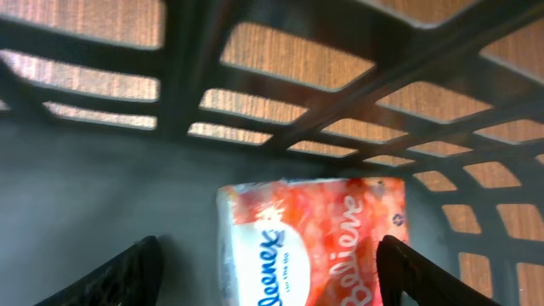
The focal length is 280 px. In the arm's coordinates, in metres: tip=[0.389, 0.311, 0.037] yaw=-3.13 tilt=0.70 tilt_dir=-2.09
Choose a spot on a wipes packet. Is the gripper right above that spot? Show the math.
Wipes packet: at (303, 228)
Where the gripper would land: (270, 251)
Offset right in the picture: about 0.008 m
Offset up in the picture: about 0.009 m
Picture right, in the arm's axes = (cos(yaw), sin(yaw)) = (cos(-3.13), sin(-3.13)) = (-1.000, -0.012)
Picture up, in the arm's axes = (-sin(yaw), cos(yaw)) = (0.012, -1.000)
Move = offset right * picture right + offset up * picture up = 0.008 * (-1.000, -0.012) + 0.009 * (0.012, -1.000) = (-0.008, -0.009) m
New position = tip + move = (0.389, 0.311) + (-0.008, -0.009) = (0.381, 0.302) m
Distance to move = sqrt((-0.008)^2 + (-0.009)^2) = 0.012 m
Lined up (within 0.02 m)? 0.012 < 0.02, so yes
